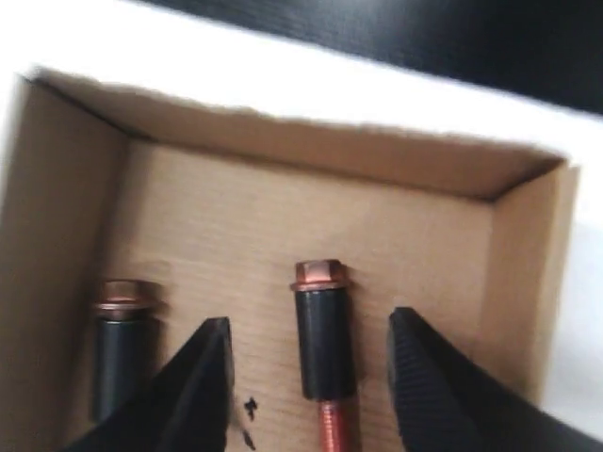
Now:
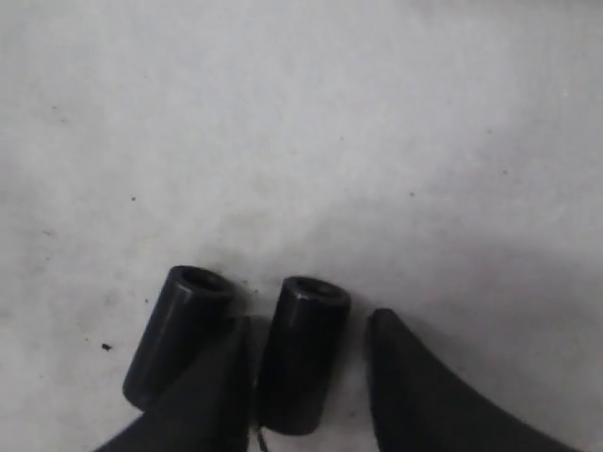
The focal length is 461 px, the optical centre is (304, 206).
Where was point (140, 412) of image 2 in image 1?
on the gripper
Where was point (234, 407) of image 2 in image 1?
on the gripper
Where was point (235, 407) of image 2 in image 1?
on the gripper
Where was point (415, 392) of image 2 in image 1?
on the gripper
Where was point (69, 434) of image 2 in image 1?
out of view
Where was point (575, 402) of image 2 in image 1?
out of view
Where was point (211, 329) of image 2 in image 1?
on the gripper
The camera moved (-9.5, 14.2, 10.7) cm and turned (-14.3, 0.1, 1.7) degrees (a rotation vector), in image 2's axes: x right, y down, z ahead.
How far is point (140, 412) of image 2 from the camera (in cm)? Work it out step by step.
In image 1: it moves with the camera, so can't triangulate
Depth by eye ≈ 14.1 cm
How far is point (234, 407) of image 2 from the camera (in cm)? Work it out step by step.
In image 1: it moves with the camera, so can't triangulate
Depth by eye ≈ 9.4 cm
